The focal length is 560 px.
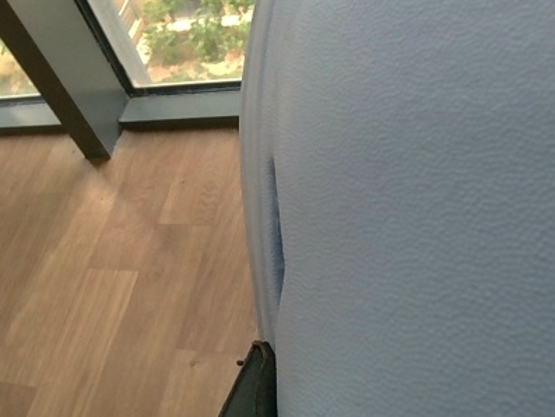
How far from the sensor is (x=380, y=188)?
2.68 inches

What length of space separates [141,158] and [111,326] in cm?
38.9

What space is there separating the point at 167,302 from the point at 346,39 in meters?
0.877

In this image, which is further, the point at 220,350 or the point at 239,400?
the point at 220,350

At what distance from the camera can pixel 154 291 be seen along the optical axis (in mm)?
929

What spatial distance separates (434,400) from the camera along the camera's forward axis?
6.4 cm

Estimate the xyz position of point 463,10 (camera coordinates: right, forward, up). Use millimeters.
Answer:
(21, 66, 22)

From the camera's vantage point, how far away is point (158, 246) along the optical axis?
3.251ft

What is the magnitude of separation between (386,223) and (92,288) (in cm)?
96.7

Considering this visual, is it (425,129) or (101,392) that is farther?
(101,392)

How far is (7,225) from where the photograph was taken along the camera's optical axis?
110.7cm

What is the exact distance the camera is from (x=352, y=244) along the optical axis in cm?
7.0

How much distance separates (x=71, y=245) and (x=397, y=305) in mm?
1055

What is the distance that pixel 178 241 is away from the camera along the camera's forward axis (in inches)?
39.00

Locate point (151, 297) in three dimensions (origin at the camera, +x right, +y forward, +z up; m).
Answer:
(-0.213, 0.924, -0.150)

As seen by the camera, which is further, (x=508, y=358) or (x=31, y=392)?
(x=31, y=392)

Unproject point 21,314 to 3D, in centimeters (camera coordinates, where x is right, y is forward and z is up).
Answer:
(-45.9, 95.8, -18.9)

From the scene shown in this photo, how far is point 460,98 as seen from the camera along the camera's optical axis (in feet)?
0.212

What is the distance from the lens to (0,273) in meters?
1.031

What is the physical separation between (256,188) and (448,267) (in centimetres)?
4.1

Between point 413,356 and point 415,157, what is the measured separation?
0.023 meters
